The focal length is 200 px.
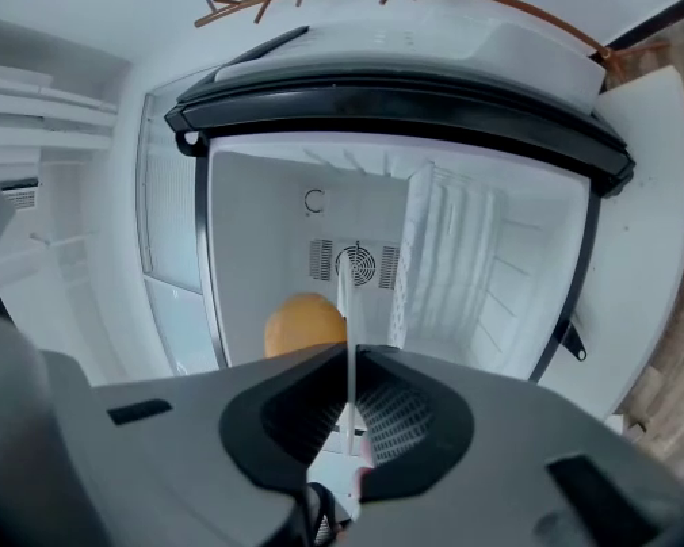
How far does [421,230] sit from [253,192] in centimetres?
22.1

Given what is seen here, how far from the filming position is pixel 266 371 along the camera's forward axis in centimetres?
8.0

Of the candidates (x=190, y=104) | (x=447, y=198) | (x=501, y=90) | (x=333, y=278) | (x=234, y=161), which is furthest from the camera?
(x=333, y=278)

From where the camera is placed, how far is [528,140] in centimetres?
10.1

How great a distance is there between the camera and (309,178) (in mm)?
354

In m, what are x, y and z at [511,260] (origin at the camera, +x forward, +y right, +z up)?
(0.256, 0.257, 0.012)

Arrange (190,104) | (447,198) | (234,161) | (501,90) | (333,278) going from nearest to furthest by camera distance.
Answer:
1. (501,90)
2. (190,104)
3. (234,161)
4. (447,198)
5. (333,278)

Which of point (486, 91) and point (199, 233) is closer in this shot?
point (486, 91)

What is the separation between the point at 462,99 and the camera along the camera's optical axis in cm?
9.2

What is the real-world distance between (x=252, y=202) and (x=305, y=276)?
0.212 metres

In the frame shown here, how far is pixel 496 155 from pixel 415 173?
0.432ft

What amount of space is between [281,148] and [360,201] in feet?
0.683

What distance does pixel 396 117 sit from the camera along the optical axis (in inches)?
4.56

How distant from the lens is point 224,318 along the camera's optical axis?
0.825ft

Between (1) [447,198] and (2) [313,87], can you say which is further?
(1) [447,198]

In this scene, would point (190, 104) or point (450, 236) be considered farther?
point (450, 236)

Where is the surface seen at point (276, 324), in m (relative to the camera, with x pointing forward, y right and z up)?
(0.131, -0.042, -0.034)

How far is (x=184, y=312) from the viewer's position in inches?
40.03

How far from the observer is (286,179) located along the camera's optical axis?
0.326m

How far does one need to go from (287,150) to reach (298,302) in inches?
6.02

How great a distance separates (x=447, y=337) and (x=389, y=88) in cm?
46.4

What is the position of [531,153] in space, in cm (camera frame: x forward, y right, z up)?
(11.9, 16.8, 10.0)

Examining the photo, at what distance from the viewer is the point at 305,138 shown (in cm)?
15.6
